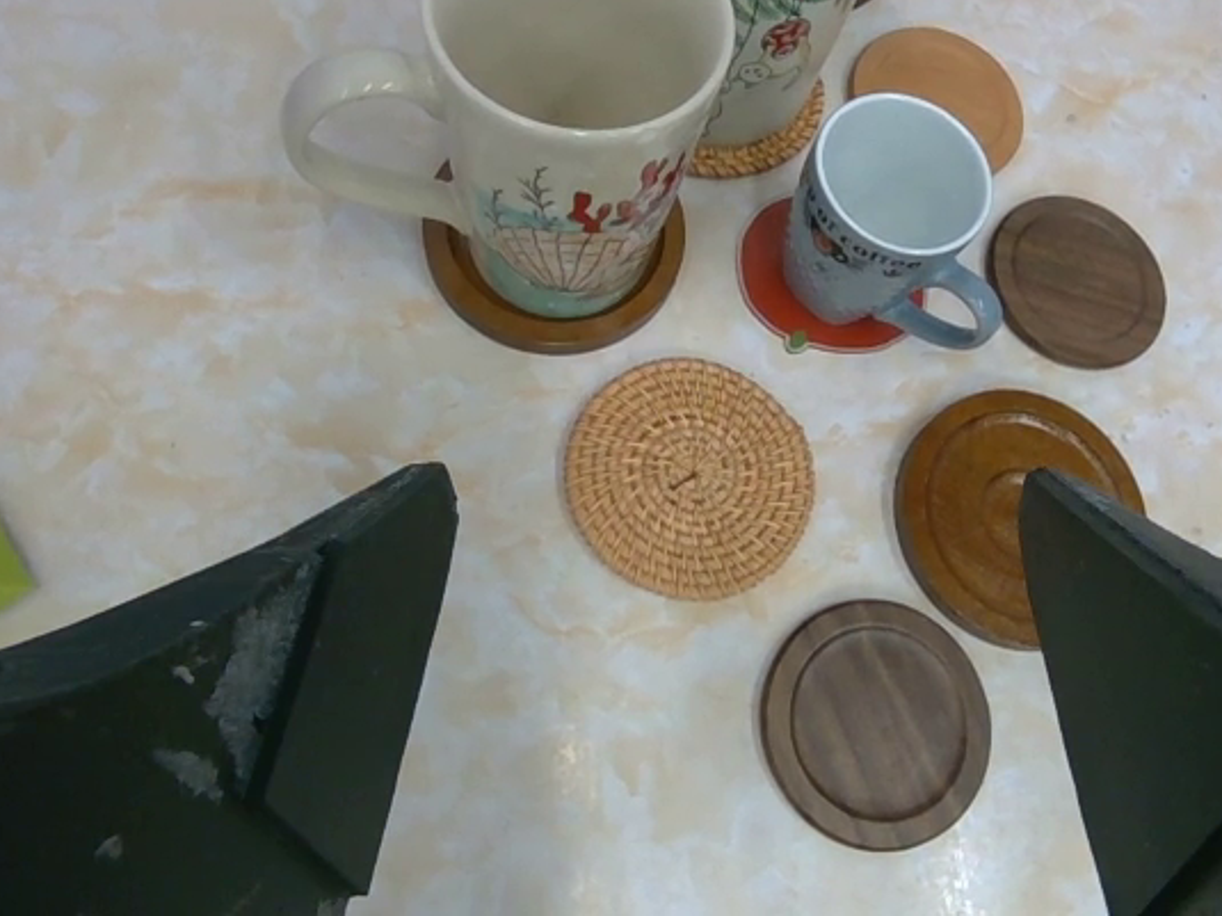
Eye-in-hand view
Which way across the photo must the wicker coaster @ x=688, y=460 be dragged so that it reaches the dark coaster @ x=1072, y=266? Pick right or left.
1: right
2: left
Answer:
1: right
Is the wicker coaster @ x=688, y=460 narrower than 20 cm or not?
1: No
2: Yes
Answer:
2: Yes
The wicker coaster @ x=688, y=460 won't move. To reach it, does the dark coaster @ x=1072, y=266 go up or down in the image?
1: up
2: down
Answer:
2: down
